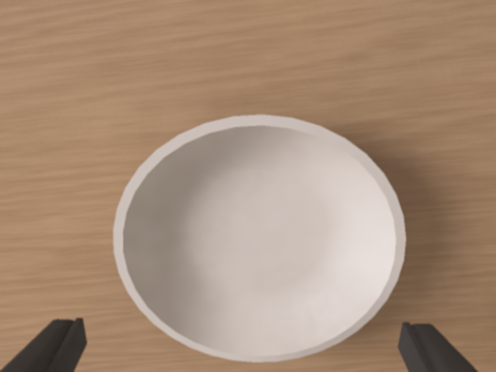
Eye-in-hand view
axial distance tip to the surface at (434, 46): 2 inches.
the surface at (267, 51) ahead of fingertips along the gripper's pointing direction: 2 inches.
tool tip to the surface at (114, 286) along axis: 2 inches.
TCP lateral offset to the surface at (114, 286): 2 inches to the left.
